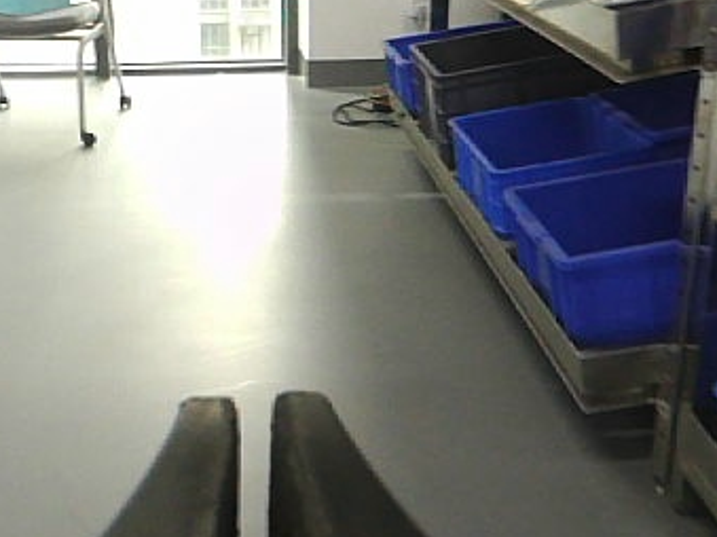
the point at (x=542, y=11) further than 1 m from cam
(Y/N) Y
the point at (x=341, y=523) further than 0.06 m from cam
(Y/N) Y
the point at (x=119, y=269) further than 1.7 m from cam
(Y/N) Y
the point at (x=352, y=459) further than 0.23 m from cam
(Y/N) N
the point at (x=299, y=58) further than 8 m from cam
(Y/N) N
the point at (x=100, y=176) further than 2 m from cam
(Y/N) Y
